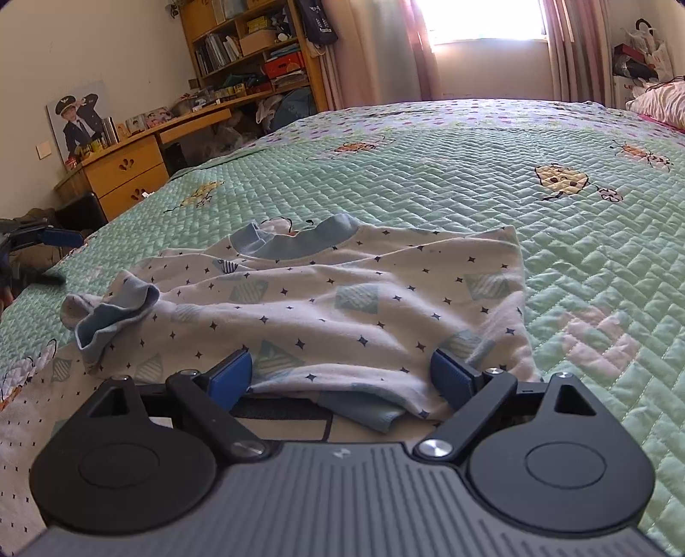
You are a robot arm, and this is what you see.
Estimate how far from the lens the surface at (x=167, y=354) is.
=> 16.0 centimetres.
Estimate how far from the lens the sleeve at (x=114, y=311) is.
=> 15.9 centimetres.
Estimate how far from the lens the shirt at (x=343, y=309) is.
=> 18.4 centimetres.
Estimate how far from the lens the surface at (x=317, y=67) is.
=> 184.3 centimetres.
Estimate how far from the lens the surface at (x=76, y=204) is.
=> 95.9 centimetres.
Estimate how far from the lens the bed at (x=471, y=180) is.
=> 33.3 centimetres.
